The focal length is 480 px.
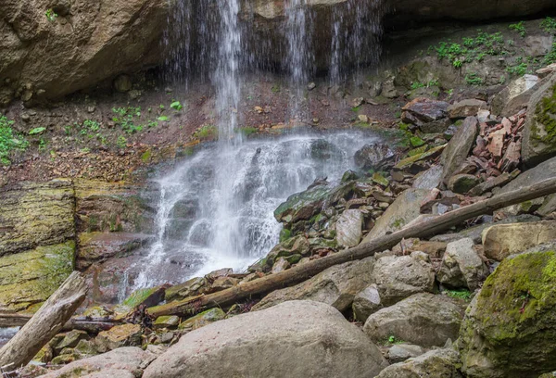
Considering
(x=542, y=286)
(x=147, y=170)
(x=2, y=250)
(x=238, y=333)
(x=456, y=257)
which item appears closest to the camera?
(x=542, y=286)

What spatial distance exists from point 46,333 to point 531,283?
3731 mm

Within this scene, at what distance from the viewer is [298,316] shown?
343 centimetres

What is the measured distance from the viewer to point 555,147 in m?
5.43

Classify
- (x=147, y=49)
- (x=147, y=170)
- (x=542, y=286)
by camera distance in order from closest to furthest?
(x=542, y=286), (x=147, y=170), (x=147, y=49)

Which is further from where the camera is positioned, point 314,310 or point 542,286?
point 314,310

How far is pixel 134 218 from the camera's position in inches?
344

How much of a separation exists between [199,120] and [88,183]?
3924mm

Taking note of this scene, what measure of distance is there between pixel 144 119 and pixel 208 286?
24.1 ft

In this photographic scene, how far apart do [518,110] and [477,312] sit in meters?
5.55

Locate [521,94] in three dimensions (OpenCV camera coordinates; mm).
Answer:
(3715, -1451, 7277)

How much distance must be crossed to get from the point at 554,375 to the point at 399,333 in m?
1.65

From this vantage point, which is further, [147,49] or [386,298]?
[147,49]

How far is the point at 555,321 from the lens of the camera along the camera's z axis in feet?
6.93

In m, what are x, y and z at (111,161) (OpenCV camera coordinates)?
(-3.70, -0.61, 10.59)

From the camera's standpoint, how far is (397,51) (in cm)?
1331

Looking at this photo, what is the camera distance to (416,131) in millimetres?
9812

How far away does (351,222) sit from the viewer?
643 centimetres

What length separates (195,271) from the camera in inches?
298

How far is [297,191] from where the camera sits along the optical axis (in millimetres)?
9375

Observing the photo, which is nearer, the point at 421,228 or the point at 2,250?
the point at 421,228

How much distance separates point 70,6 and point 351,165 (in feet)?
24.3

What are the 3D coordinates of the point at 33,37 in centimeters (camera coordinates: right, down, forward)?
(-556, -345, 1084)
